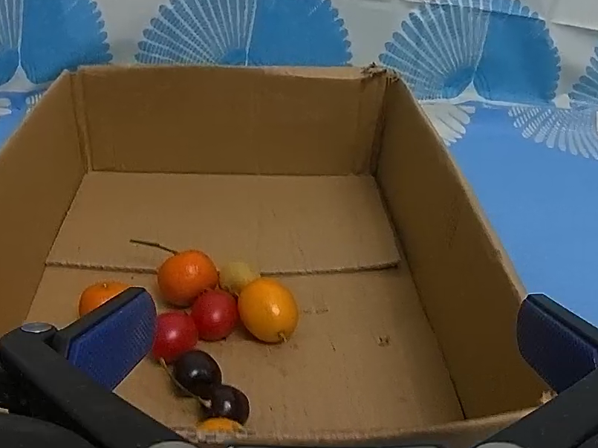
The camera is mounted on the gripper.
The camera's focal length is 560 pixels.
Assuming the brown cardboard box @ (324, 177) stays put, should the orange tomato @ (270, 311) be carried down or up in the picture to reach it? up
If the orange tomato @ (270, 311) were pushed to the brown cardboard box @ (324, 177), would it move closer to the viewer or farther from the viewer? farther
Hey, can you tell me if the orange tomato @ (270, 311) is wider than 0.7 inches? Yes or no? yes
